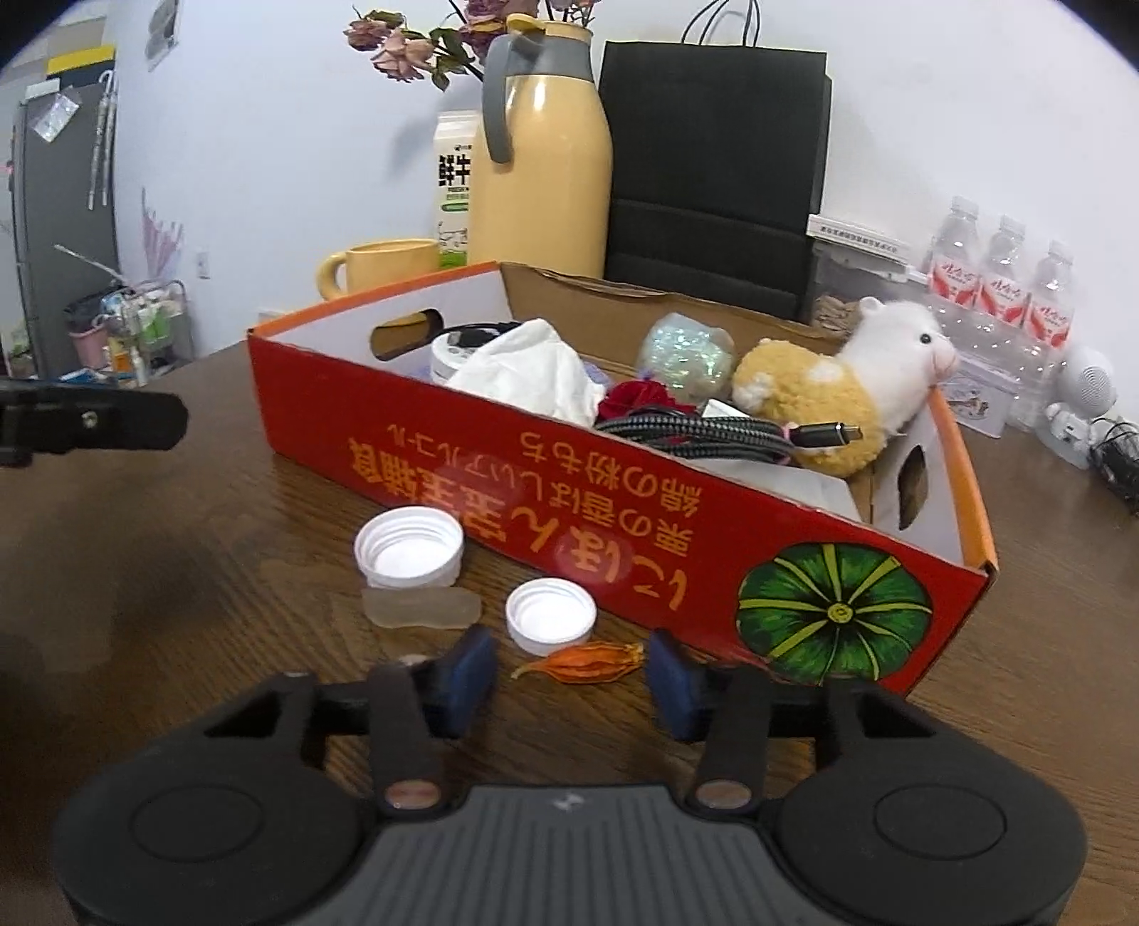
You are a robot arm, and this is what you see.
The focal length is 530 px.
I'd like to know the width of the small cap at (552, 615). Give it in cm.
about 3.2 cm
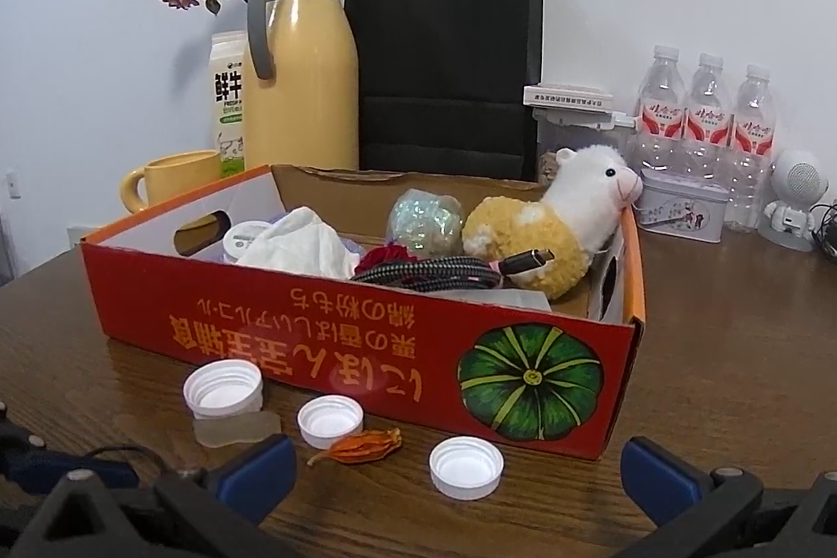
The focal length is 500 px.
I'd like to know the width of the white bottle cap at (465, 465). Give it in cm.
about 2.9 cm
